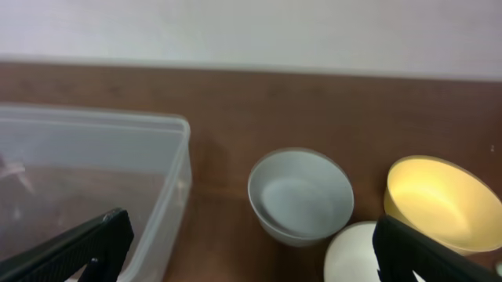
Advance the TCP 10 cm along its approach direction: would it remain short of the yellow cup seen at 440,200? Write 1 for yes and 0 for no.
1
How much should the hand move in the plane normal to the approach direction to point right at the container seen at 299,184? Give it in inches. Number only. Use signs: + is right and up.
[2.7, -5.1]
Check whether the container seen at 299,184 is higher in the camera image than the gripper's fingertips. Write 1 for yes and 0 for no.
1
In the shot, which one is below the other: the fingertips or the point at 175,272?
the point at 175,272
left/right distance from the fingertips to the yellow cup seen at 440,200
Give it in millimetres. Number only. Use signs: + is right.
248
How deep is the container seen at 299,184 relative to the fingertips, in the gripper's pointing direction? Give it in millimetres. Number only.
221
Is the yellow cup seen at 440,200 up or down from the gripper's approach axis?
down
